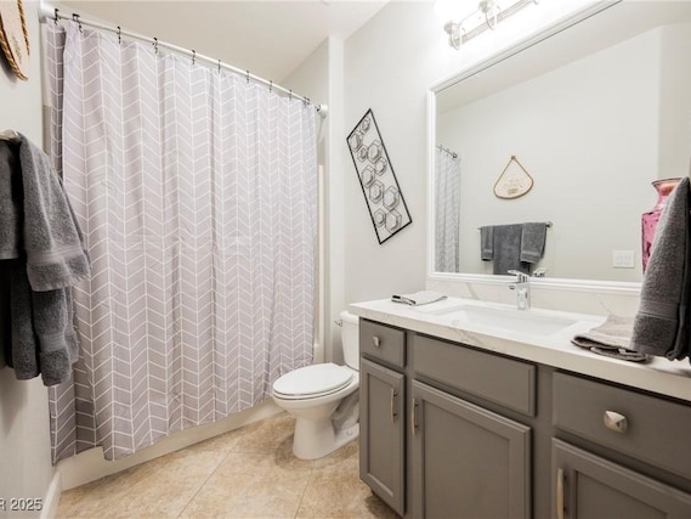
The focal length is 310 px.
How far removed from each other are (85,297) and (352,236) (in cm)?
146

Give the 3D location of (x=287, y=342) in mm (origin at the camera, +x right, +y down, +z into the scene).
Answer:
(-382, 550, 2060)

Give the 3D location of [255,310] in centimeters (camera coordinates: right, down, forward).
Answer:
(-55, 31, 191)

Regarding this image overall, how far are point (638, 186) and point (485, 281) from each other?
64 cm

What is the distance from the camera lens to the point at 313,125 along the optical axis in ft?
7.09

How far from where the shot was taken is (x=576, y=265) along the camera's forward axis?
111 centimetres

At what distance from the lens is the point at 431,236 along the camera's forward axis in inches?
63.5

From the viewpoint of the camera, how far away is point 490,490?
2.81 ft

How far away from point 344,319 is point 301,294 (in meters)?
0.38

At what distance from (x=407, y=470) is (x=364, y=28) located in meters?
2.47

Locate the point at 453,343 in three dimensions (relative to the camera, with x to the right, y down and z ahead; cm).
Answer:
(35, 27, 96)

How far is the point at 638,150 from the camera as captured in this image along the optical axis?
38.1 inches

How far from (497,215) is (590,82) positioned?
0.58 m

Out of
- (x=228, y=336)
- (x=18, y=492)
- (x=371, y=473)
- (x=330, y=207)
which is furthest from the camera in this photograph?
(x=330, y=207)

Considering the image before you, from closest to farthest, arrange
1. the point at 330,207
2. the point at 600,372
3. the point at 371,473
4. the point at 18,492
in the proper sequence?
the point at 600,372, the point at 18,492, the point at 371,473, the point at 330,207

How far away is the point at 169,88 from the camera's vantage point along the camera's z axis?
5.34ft

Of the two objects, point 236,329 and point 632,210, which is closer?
point 632,210

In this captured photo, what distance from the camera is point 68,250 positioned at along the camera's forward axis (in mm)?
967

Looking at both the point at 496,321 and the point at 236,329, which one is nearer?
the point at 496,321

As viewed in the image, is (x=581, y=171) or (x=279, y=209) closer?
(x=581, y=171)

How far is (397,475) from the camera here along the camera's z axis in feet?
3.76

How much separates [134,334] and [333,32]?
87.4 inches

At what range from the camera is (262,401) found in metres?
2.08
